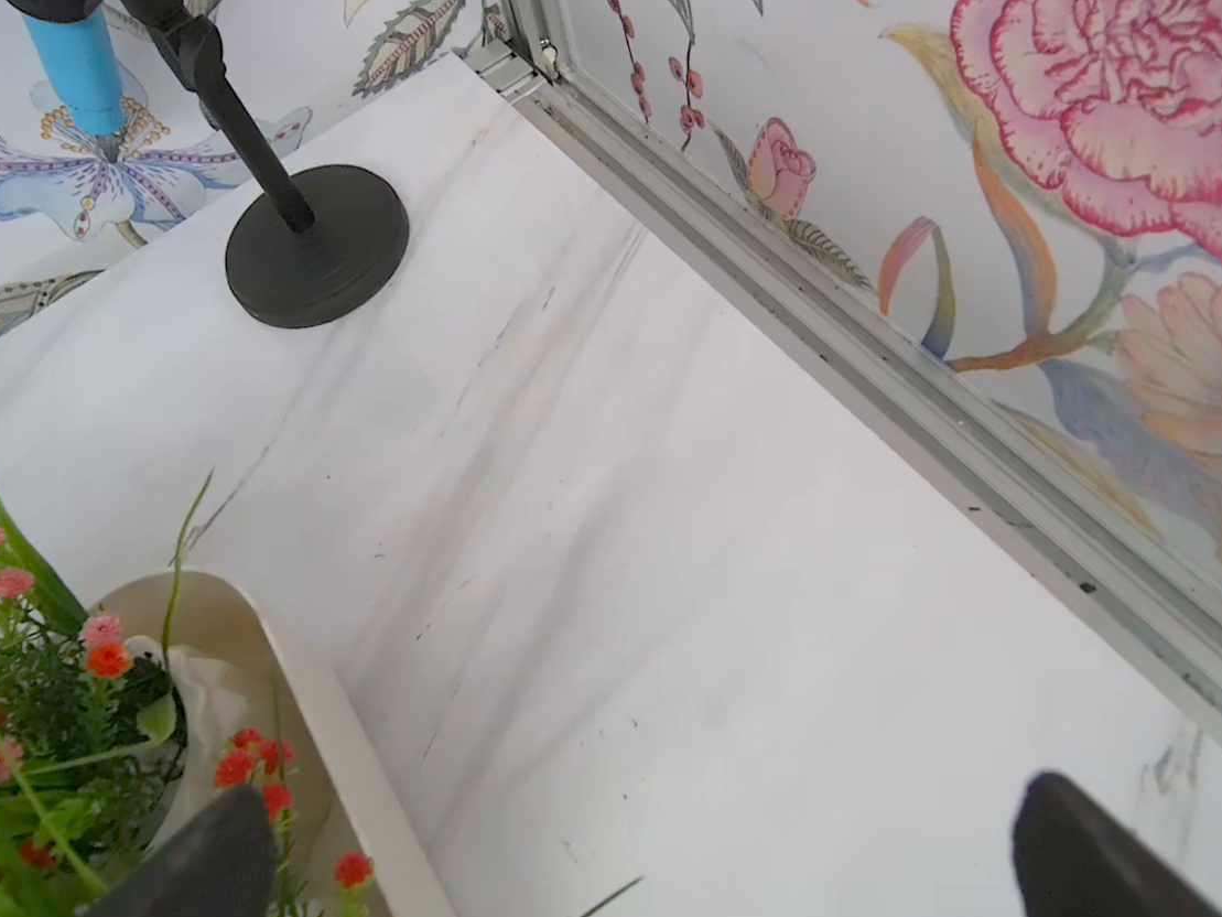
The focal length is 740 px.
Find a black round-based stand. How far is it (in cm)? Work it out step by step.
Position in the image: (307, 276)
Opposite edges: (238, 301), (396, 191)
Span in the image = sqrt((396 - 238)**2 + (301 - 191)**2) = 193 px
Physical span ~ 11.0 cm
Depth = focal length * physical span / span in the image = 740 * 11.0 / 193 = 42.2 cm
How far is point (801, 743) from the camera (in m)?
0.29
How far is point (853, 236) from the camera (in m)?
0.42
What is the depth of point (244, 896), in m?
0.09
